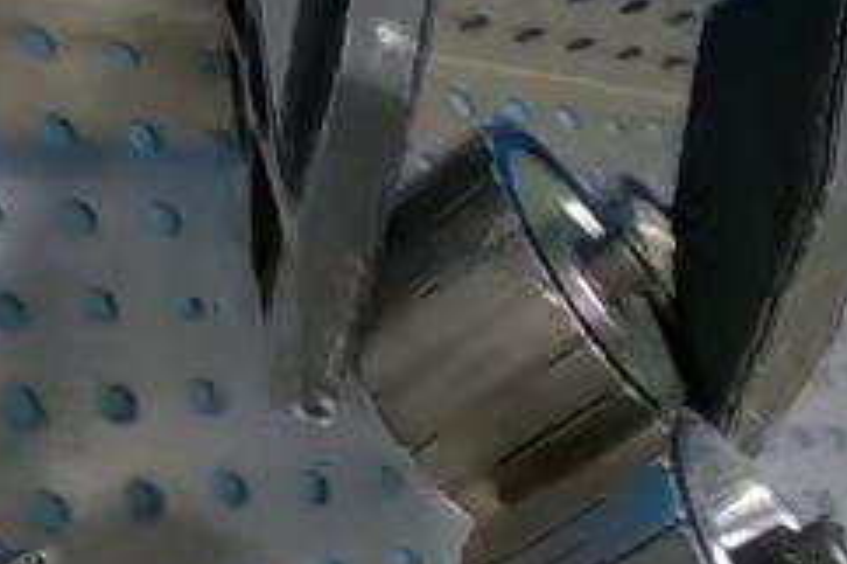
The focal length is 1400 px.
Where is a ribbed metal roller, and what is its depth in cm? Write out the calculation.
Position in the image: (516, 362)
Endpoints: (444, 158), (565, 476)
Size in pixels = √((565 - 444)² + (476 - 158)²) = 340 px
Actual size ≈ 3.1 cm
Depth = focal length · actual size / size in pixels = 1400 · 3.1 / 340 = 12.8 cm
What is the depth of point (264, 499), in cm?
19.0
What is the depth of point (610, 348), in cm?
12.2
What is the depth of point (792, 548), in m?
0.12
